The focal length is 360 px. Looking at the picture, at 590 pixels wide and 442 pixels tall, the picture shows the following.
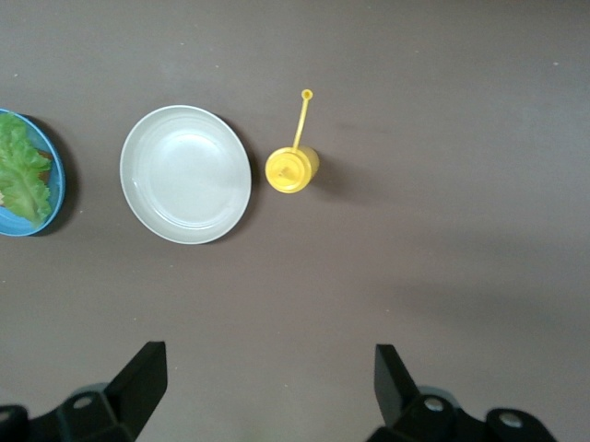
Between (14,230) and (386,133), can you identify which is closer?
(386,133)

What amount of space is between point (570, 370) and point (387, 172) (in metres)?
0.391

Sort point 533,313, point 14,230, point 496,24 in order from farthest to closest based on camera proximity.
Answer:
point 14,230 → point 533,313 → point 496,24

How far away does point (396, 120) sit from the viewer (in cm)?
47.0

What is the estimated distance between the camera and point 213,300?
22.54 inches

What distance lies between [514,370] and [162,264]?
56.1 centimetres

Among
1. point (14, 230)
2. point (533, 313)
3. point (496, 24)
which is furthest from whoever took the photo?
point (14, 230)

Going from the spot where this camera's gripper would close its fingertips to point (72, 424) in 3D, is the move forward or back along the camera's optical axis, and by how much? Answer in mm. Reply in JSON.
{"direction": "back", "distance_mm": 67}

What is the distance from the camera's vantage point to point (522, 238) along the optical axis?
48.0 centimetres

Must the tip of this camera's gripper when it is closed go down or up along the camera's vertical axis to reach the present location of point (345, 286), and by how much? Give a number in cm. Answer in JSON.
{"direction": "down", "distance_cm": 3.6}

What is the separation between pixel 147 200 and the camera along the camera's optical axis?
53.7cm

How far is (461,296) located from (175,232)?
0.429 m

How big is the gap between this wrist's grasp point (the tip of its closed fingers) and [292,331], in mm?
414

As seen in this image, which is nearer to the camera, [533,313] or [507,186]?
[507,186]

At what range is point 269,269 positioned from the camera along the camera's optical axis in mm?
545

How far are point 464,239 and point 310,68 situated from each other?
12.36 inches

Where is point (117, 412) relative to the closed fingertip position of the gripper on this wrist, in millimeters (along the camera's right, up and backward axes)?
(-46, -1, 52)

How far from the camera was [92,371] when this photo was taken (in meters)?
0.641

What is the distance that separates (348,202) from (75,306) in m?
0.503

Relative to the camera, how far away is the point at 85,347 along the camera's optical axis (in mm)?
632

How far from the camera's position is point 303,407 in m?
0.591

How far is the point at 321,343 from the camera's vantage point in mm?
560

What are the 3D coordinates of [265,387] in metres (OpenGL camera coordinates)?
(-0.053, -0.276, -0.594)

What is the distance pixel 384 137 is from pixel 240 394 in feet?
1.567

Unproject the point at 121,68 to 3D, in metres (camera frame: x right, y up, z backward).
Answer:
(-0.255, 0.223, -0.512)

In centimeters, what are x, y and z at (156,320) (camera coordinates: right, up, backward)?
(-23.7, -16.6, -59.7)

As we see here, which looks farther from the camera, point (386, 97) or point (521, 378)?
point (521, 378)
